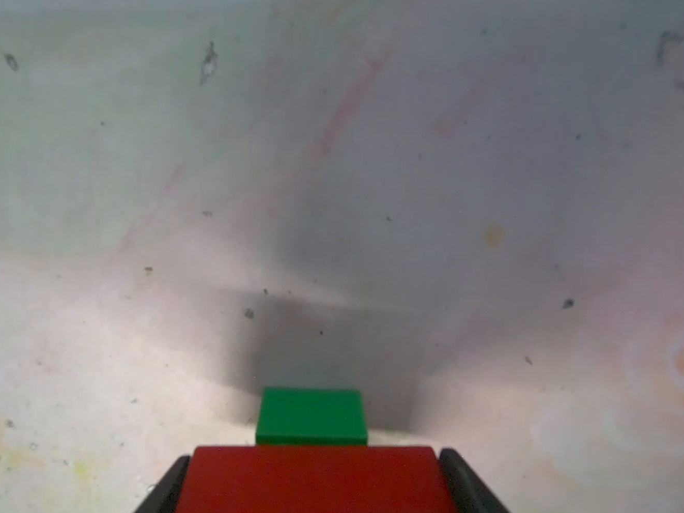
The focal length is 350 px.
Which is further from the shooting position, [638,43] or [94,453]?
[94,453]

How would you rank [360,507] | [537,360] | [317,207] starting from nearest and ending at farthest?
1. [360,507]
2. [317,207]
3. [537,360]

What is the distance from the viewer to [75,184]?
0.287 feet

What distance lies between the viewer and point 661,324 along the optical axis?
0.382 feet

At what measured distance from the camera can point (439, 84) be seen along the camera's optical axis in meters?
0.090

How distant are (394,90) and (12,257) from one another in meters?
0.115

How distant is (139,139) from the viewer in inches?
3.39

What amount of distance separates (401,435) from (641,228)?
0.092 meters

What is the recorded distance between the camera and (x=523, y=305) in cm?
11.0

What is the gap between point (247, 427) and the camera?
0.381 ft

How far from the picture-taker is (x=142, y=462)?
11.7cm

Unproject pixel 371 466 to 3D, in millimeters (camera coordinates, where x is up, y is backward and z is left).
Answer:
(-48, -85, -7)

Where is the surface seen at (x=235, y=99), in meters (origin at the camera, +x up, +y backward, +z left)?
(0.036, -0.086, 0.027)

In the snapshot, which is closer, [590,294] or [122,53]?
[122,53]

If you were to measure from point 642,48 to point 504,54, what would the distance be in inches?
1.27

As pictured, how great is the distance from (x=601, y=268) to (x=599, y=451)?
67 millimetres

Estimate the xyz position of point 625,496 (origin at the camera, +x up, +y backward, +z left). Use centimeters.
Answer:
(-8.4, -14.0, -10.5)

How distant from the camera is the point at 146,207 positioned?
91 millimetres

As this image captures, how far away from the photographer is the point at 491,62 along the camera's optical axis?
0.089 m

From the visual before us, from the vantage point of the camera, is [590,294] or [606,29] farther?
[590,294]

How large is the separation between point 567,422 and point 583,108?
9.4cm

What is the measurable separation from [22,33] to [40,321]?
7.3cm

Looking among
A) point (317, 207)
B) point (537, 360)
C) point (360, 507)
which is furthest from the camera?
point (537, 360)
